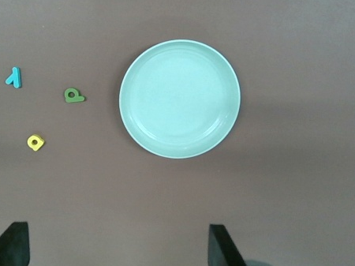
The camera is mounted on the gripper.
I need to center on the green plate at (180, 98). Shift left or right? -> right
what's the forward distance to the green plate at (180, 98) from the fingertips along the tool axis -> 36.5 cm
